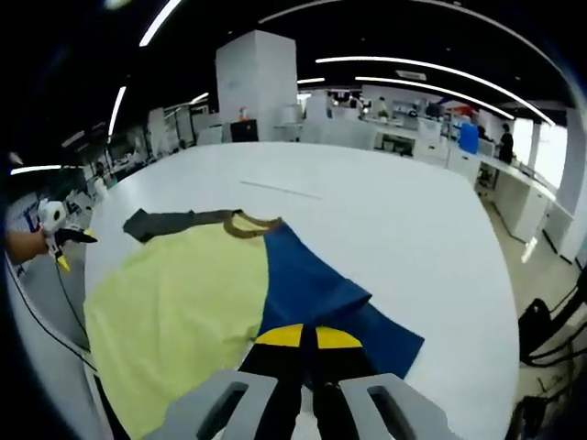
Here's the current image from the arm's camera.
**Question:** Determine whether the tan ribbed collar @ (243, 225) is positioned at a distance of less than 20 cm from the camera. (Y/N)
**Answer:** N.

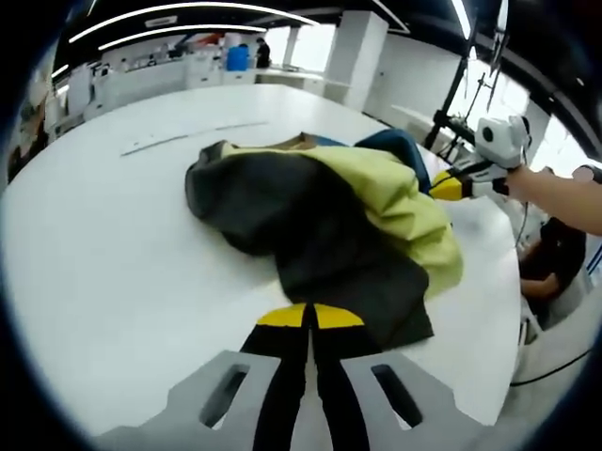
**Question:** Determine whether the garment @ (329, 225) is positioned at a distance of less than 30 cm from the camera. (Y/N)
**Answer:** Y.

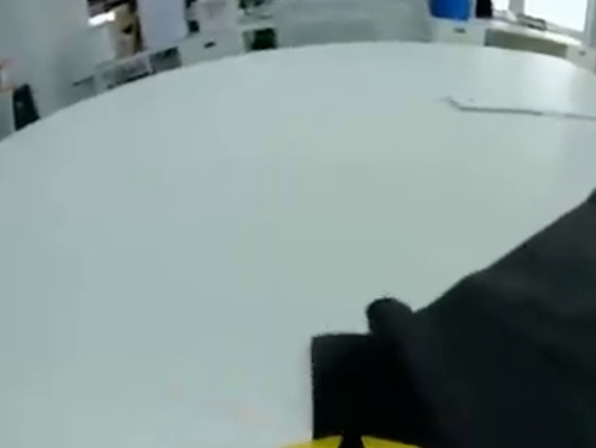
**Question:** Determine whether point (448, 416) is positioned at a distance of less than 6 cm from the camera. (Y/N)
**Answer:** N.

